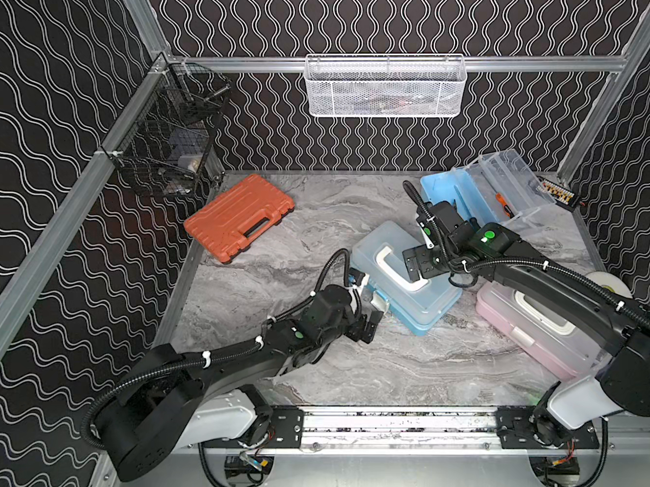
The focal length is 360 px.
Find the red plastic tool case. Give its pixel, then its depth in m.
(237, 219), 1.040 m
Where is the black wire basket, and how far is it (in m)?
(172, 158), 0.861 m
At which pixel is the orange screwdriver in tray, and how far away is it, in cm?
(501, 198), 102.8 cm
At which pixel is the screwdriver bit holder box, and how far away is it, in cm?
(555, 192), 115.1 cm
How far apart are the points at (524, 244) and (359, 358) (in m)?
0.50
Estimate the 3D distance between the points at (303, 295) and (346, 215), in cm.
28.0
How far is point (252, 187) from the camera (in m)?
1.12
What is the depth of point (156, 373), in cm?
43.1
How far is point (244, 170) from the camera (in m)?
1.26
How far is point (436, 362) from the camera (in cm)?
84.8
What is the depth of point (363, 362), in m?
0.85
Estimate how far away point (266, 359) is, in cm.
55.5
